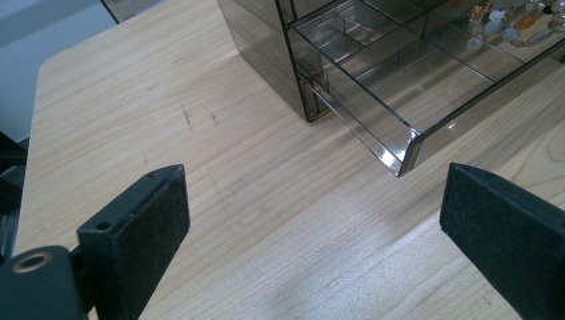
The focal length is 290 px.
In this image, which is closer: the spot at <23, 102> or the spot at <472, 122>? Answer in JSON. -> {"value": "spot at <472, 122>"}
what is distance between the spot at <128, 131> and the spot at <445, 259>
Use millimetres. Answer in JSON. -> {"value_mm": 254}
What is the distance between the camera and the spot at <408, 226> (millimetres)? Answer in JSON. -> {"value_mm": 148}
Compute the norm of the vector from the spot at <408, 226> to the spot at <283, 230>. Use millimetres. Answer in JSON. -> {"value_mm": 66}
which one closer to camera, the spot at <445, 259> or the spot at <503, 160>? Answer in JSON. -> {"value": "spot at <445, 259>"}
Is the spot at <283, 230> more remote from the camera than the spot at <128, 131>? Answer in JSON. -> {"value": false}
